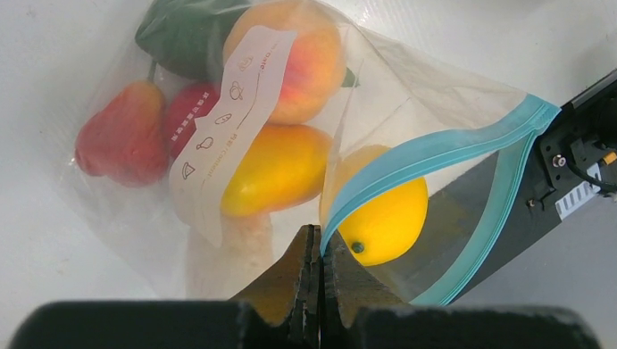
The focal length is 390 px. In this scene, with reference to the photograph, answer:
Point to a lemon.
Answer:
[384, 219]

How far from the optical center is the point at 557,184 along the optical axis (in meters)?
0.43

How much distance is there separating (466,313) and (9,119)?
364 millimetres

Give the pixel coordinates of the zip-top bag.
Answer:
(443,102)

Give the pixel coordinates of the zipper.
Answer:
(443,151)

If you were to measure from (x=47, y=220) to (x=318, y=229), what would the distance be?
28.6cm

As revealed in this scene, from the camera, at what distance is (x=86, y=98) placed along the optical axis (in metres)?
0.31

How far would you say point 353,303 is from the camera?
2.92 inches

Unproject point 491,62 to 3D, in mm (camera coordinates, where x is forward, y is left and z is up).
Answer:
(380, -183, 112)

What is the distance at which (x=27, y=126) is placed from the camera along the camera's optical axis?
0.998 ft

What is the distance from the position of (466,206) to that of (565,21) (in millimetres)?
216

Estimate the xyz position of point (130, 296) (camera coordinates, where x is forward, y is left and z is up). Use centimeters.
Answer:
(35.1, 16.0, -11.0)

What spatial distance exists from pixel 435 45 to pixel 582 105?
0.647ft

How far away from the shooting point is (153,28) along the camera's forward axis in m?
0.30

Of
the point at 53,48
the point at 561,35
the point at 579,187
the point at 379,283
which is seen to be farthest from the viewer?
the point at 579,187

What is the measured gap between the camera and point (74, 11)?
295mm

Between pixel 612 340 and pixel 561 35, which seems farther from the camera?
pixel 612 340

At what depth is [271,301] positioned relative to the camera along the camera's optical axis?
76 mm

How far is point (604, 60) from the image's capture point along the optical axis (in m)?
0.41

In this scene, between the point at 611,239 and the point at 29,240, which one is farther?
the point at 611,239
